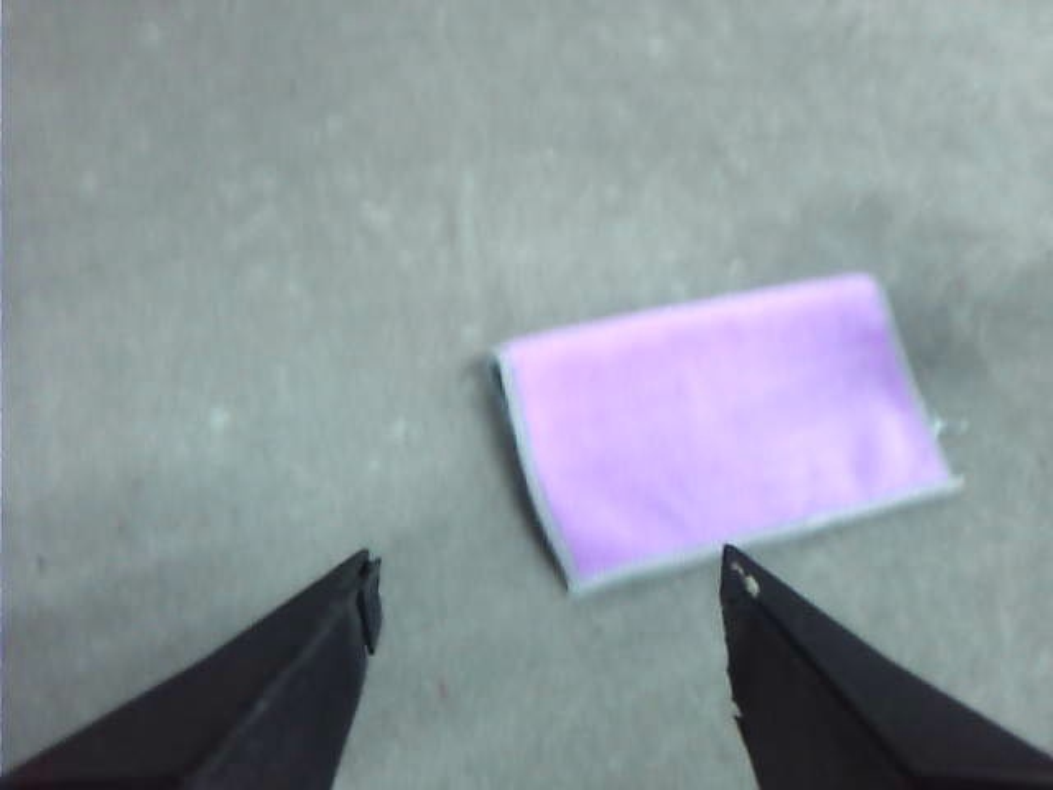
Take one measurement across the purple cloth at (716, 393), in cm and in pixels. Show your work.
Physical size: about 13.2 cm
Edges: (693, 303), (755, 538)
Apparent size = sqrt((755 - 693)^2 + (538 - 303)^2) = 243 px
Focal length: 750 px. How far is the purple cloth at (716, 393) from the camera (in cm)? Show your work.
Depth = focal length * physical size / apparent size = 750 * 13.2 / 243 = 40.7 cm
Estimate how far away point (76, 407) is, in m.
0.32
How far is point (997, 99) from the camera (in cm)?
63.1
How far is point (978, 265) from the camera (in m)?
0.51
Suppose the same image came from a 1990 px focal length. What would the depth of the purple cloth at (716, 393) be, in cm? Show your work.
Depth = focal length * physical size / apparent size = 1990 * 13.2 / 243 = 108.1 cm
